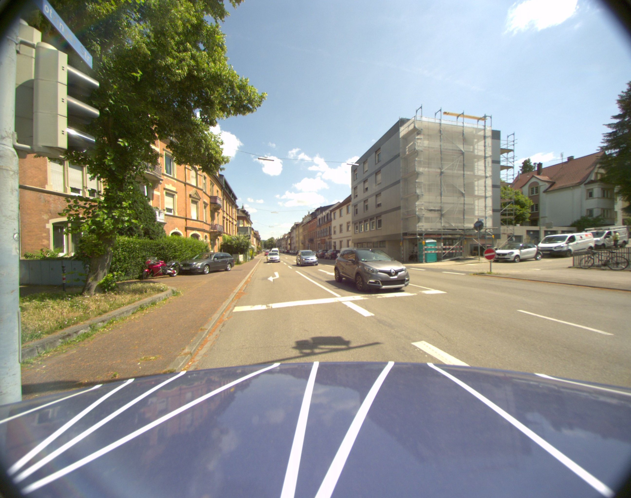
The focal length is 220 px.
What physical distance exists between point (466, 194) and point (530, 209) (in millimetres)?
27040

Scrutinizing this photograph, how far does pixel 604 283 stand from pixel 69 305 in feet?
57.8

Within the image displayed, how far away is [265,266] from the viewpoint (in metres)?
24.7

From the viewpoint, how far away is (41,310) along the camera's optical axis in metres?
5.00

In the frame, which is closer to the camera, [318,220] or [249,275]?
[249,275]

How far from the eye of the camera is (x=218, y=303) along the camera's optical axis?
7057 millimetres

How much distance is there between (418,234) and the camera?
73.4 feet

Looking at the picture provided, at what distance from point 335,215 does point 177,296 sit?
40934 mm

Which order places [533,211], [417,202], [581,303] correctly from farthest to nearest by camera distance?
[533,211], [417,202], [581,303]

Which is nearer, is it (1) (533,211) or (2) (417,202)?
(2) (417,202)

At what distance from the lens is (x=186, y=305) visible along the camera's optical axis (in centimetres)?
680

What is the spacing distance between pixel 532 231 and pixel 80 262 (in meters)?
42.8

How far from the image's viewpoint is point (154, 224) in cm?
1367

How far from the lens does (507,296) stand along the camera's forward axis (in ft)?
23.6

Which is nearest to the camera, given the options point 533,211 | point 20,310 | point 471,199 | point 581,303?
point 20,310

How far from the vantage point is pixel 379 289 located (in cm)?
775

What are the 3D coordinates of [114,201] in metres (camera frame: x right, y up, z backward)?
(-5.79, 1.42, -6.33)

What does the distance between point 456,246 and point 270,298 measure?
20.3 m

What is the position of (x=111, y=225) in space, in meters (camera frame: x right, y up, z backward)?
(-5.79, 0.74, -6.27)

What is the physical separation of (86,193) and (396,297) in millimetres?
17800

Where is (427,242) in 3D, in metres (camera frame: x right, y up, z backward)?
(10.28, 0.83, -20.62)

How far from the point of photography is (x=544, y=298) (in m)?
6.66

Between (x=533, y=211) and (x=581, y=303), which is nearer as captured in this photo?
(x=581, y=303)
